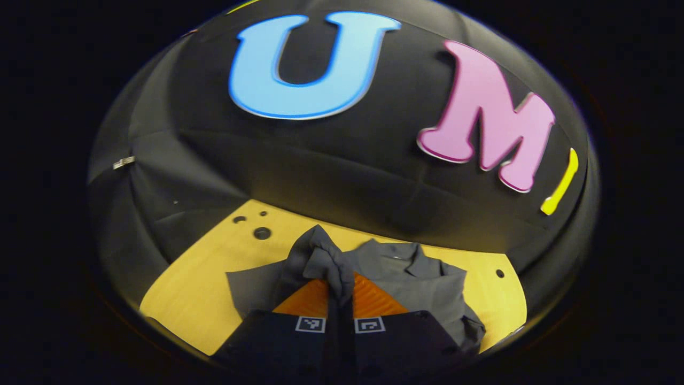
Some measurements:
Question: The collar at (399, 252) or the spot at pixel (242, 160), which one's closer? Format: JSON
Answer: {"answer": "spot at pixel (242, 160)"}

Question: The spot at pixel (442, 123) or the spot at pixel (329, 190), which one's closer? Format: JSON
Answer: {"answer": "spot at pixel (442, 123)"}

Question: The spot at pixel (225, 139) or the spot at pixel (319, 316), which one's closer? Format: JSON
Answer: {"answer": "spot at pixel (319, 316)"}

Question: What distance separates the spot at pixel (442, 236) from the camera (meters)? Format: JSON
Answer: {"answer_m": 0.425}

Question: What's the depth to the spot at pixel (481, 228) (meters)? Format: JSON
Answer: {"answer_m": 0.364}

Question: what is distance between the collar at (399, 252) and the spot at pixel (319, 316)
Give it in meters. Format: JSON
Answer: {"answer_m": 0.413}

